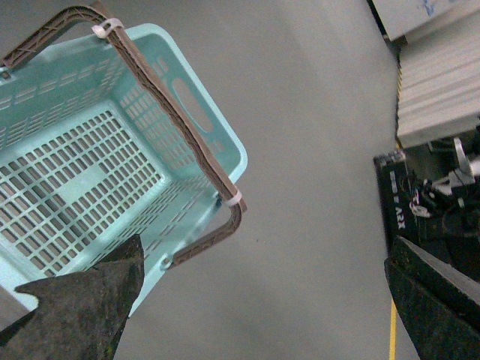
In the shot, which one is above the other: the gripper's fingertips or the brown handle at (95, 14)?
the brown handle at (95, 14)
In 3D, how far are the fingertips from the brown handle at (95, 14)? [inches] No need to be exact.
11 inches
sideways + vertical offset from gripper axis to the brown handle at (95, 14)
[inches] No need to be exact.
5 inches left, 3 inches up
